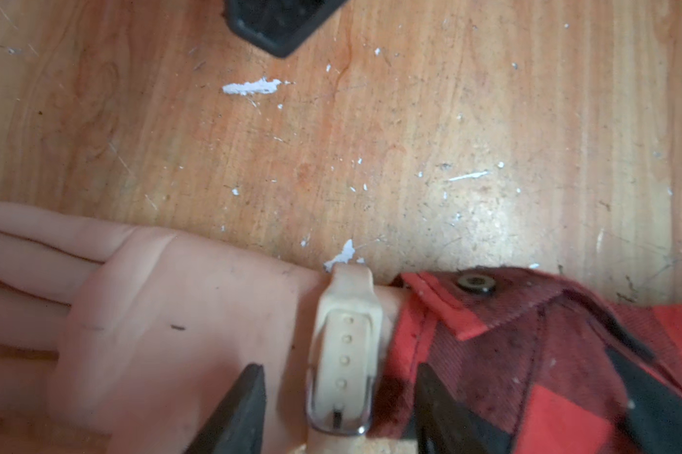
| the sleeve at 573,392 horizontal side vs hand | Right. |
| Gripper-view vertical move to the sleeve at 573,392 | Down. |
| fingers to the watch at 342,362 forward along the gripper's axis | 0.006 m. |
